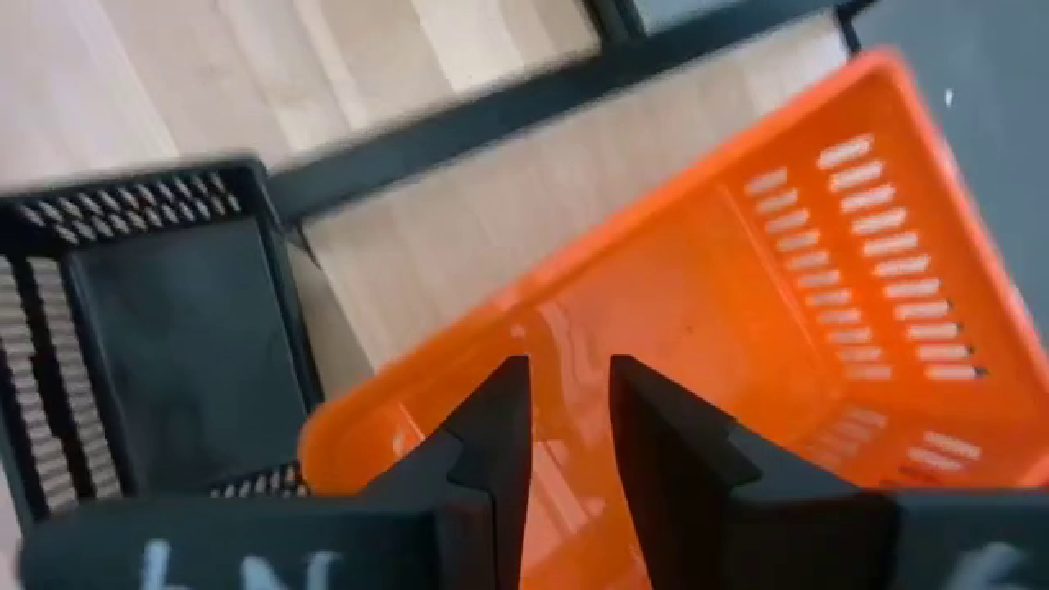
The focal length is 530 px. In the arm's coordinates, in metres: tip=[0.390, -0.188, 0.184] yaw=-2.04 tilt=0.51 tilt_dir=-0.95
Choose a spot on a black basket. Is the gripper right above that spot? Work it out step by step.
Black basket: at (161, 392)
Going straight down, the gripper lands at: (455, 358)
Error right in the picture ≈ -0.142 m
Error up in the picture ≈ -0.016 m
Picture right, in the arm's axes = (cos(yaw), sin(yaw)) = (cos(-2.04), sin(-2.04)) = (-0.452, -0.892)
Picture up, in the arm's axes = (-sin(yaw), cos(yaw)) = (0.892, -0.452)
Move = error right · picture right + error up · picture up = -0.142 · (-0.452, -0.892) + (-0.016) · (0.892, -0.452) = (0.050, 0.134) m
New position = tip + move = (0.390, -0.188) + (0.050, 0.134) = (0.440, -0.054) m
Length of the move = √(0.050² + 0.134²) = 0.143 m
Lined up (within 0.02 m)? 0.143 ≥ 0.02, so no
